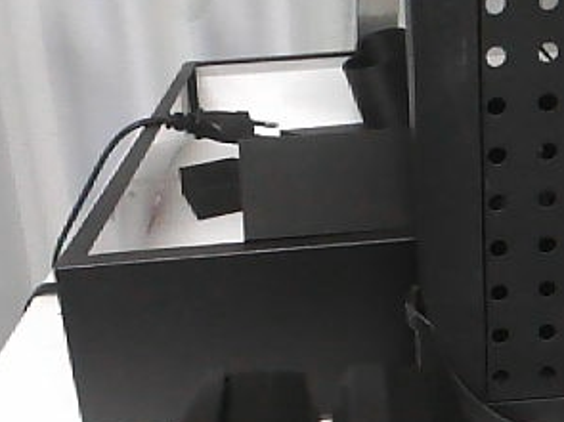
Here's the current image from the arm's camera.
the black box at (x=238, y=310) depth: 0.351 m
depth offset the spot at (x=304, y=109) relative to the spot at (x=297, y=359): 0.335 m
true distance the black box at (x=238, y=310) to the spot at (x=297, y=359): 0.030 m
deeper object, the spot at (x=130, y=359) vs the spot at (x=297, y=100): The spot at (x=297, y=100)
